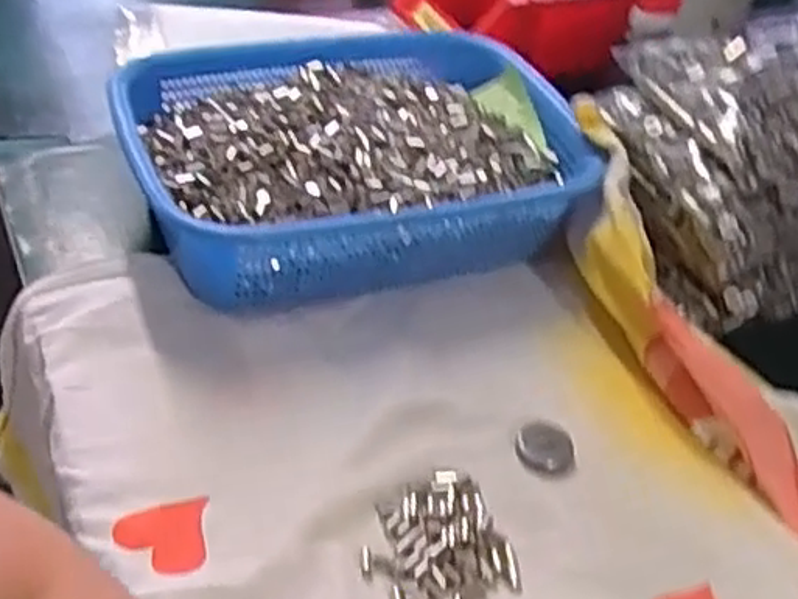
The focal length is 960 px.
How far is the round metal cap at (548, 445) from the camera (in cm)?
51.0
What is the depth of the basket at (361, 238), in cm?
63.1
